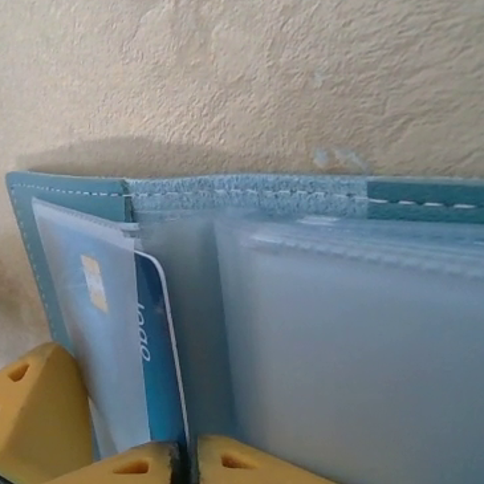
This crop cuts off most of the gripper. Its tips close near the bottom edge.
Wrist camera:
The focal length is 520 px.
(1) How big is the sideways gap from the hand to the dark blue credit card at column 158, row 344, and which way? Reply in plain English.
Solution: 5 mm to the left to line up with the dark blue credit card at column 158, row 344.
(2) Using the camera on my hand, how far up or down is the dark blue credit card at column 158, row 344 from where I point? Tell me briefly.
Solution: 21 mm up relative to the gripper axis.
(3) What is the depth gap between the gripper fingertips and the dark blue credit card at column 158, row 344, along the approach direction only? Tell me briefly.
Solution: Looks like 7 mm.
